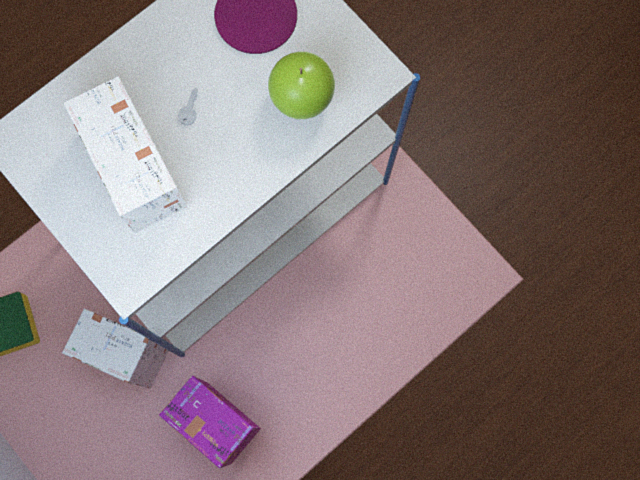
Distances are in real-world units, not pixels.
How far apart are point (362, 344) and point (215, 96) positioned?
0.482m

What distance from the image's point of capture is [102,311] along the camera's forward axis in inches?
49.19

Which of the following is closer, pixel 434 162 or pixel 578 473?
pixel 578 473

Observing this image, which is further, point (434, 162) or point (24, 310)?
point (434, 162)

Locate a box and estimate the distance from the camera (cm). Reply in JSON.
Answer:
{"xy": [124, 155], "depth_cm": 81.5}

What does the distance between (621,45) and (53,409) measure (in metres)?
1.739

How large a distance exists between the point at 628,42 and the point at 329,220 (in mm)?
1371

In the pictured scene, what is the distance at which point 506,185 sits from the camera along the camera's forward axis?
7.162 ft

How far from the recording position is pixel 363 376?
1232 millimetres

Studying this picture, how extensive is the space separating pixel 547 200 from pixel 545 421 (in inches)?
21.47

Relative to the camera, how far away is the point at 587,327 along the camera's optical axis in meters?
2.106

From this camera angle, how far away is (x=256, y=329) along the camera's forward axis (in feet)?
4.087

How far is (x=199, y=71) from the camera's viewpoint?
91.2cm

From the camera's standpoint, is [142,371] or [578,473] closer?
[142,371]

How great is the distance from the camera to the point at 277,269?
1.252 metres

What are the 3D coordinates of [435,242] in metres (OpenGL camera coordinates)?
(0.170, -0.004, -1.276)

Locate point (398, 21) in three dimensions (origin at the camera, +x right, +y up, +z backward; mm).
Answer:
(207, 576, -2278)

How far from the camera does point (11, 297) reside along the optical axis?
1.217m
